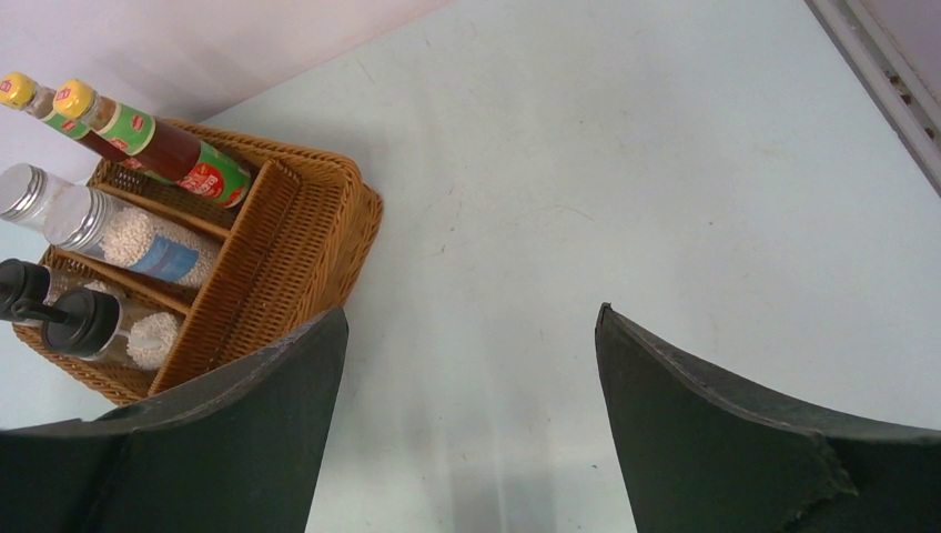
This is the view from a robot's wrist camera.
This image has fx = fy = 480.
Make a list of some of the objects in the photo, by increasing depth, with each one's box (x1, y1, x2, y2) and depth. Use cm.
- clear jar with silver lid: [43, 187, 221, 289], 40.5 cm
- clear jar with black lid: [13, 288, 162, 368], 42.0 cm
- sauce bottle: [0, 72, 166, 183], 43.8 cm
- clear jar with silver lid: [0, 163, 73, 232], 45.0 cm
- sauce bottle: [53, 80, 252, 208], 46.2 cm
- brown wicker basket: [16, 121, 383, 404], 51.1 cm

